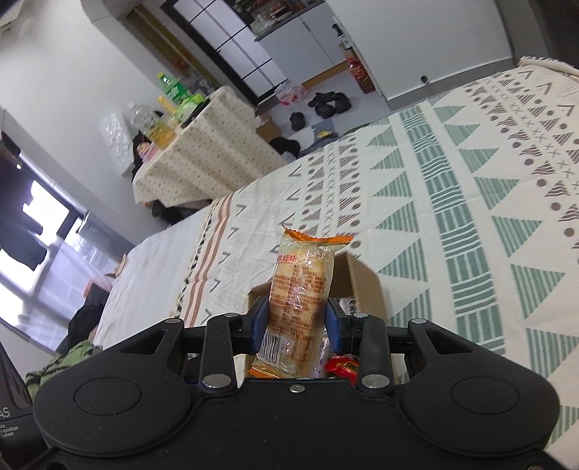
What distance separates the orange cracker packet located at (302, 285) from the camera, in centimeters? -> About 13.3 centimeters.
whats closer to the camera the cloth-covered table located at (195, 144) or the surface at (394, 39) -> The cloth-covered table located at (195, 144) is nearer.
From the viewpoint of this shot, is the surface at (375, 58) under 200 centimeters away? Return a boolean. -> true
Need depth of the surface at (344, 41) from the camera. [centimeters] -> 137.2 centimeters.
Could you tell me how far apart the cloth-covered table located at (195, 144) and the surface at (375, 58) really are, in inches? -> Straight line: 44.1 inches.
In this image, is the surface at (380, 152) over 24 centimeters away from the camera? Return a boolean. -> true
